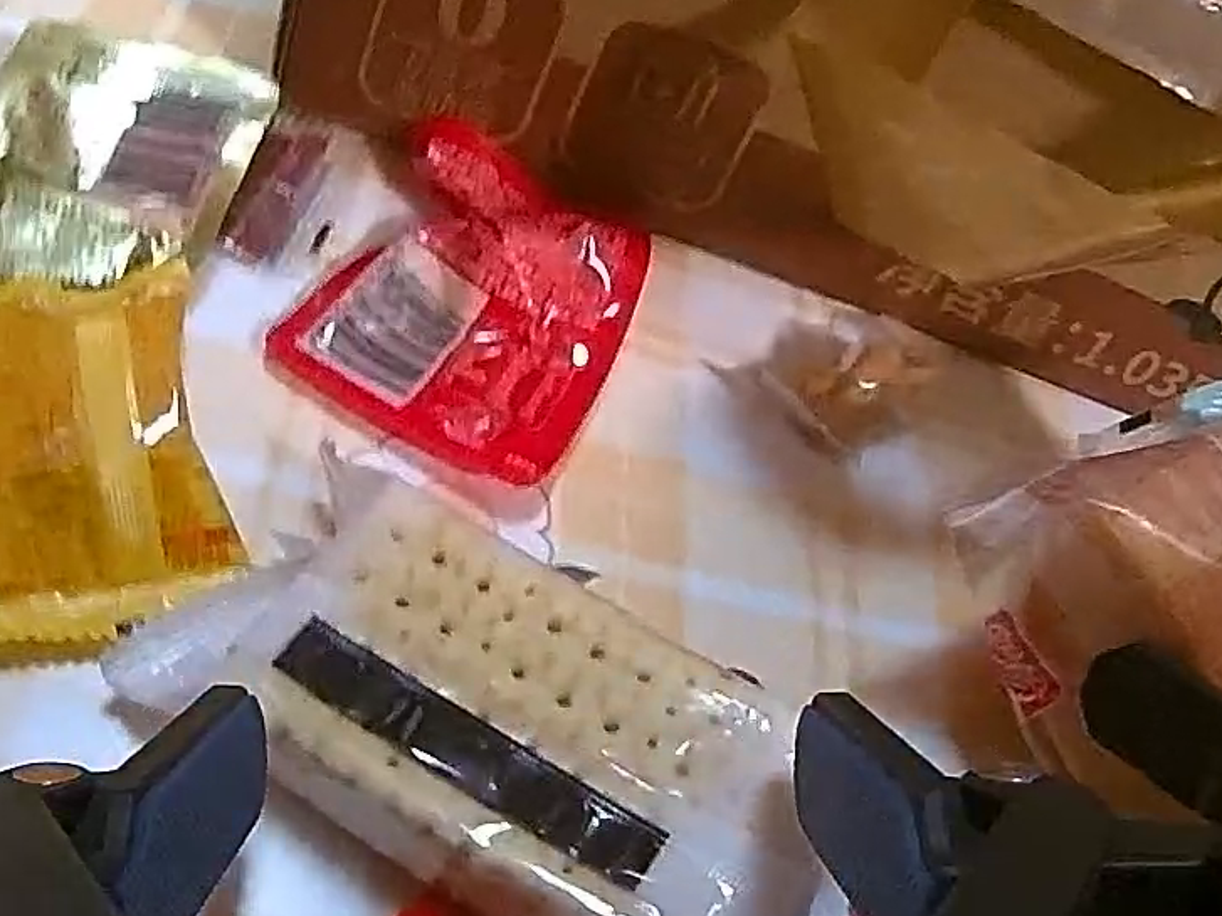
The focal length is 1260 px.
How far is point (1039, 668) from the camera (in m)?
0.200
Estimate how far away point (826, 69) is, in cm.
20.9
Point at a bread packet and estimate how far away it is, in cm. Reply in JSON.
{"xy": [1211, 589], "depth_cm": 18.3}
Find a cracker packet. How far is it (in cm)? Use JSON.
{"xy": [488, 705], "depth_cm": 16.9}
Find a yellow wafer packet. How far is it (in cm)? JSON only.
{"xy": [83, 456], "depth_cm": 19.2}
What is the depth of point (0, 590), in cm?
18.1
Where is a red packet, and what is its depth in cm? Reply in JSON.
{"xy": [469, 355], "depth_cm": 23.8}
